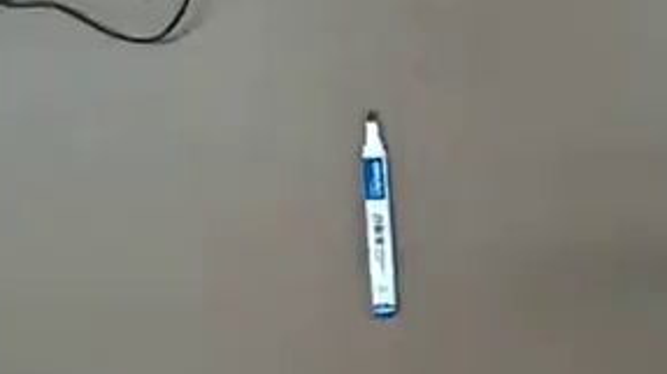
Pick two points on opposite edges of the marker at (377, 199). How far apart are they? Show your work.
Physical size: about 13.4 cm
Edges: (371, 114), (386, 316)
Apparent size = sqrt((386 - 371)^2 + (316 - 114)^2) = 203 px
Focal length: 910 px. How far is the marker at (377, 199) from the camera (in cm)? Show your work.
Distance = focal length * physical size / apparent size = 910 * 13.4 / 203 = 60.1 cm
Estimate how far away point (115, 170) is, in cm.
61.5
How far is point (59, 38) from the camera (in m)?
0.61
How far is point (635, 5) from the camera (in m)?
0.58
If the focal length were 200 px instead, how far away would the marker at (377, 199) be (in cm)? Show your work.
Distance = focal length * physical size / apparent size = 200 * 13.4 / 203 = 13.2 cm
